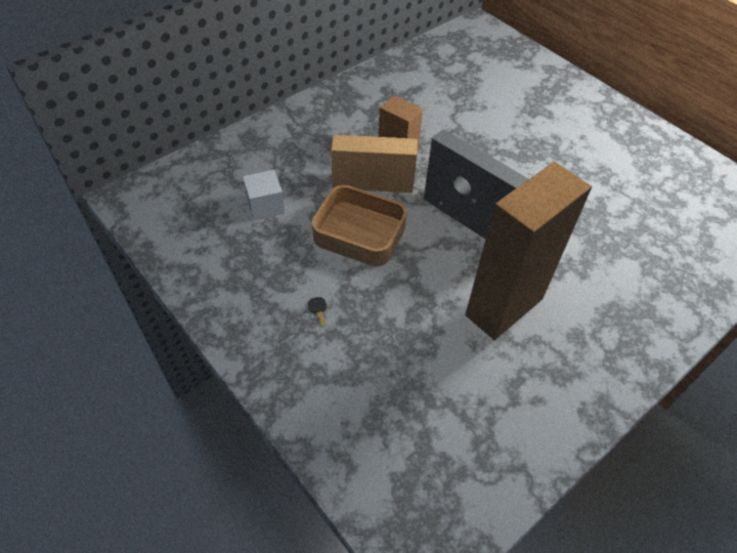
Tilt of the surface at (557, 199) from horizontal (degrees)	0
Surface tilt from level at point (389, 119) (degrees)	89
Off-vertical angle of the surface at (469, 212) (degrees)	0
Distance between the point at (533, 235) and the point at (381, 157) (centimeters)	36.9
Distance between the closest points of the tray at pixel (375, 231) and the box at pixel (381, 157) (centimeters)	2.7
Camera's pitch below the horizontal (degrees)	53
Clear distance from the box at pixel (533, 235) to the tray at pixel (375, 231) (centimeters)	14.8
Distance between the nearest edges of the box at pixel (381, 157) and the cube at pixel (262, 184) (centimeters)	9.1
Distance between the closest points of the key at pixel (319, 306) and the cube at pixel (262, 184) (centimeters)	17.9
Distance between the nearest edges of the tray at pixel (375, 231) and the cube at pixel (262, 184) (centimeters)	6.3
